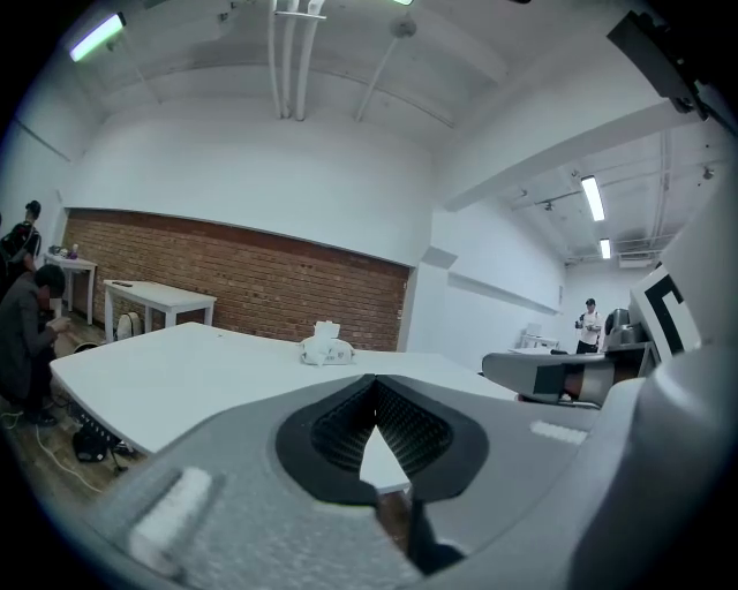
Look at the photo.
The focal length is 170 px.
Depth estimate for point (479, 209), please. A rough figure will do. Depth: 2.2 meters.
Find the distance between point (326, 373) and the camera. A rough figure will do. Looks like 0.5 meters.
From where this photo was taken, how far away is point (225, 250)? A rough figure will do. Looks like 1.3 meters.
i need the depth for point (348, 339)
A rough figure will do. Roughly 1.7 meters.
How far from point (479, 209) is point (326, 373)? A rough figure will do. My estimate is 2.8 meters.
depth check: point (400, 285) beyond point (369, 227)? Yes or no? yes
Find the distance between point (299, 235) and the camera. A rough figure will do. Looks like 1.4 meters.
